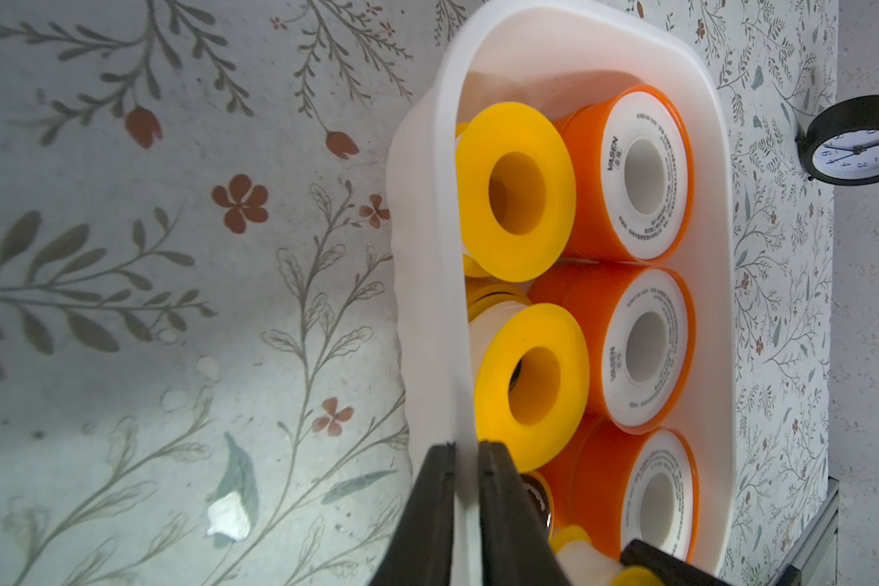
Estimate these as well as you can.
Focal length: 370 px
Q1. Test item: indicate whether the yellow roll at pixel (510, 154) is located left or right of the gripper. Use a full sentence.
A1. The yellow roll at pixel (510, 154) lies to the gripper's right.

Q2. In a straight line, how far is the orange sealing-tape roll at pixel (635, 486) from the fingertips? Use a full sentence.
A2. From the fingertips, the distance to the orange sealing-tape roll at pixel (635, 486) comes to 10.1 cm.

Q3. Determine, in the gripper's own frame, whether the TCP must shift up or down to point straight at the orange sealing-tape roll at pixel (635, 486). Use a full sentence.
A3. For pointing at the orange sealing-tape roll at pixel (635, 486), the required vertical shift in the gripper's frame is down.

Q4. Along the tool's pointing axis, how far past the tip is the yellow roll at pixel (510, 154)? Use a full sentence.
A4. To be level with the yellow roll at pixel (510, 154), the gripper must still advance 6.6 cm.

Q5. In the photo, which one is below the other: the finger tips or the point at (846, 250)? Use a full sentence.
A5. In the photo, the finger tips are below the point at (846, 250).

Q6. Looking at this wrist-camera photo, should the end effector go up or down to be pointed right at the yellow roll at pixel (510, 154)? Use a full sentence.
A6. From the wrist cam's viewpoint, getting the tool on the yellow roll at pixel (510, 154) means going up.

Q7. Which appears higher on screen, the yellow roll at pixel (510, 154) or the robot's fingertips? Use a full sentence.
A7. In the shot, the yellow roll at pixel (510, 154) appears higher than the robot's fingertips.

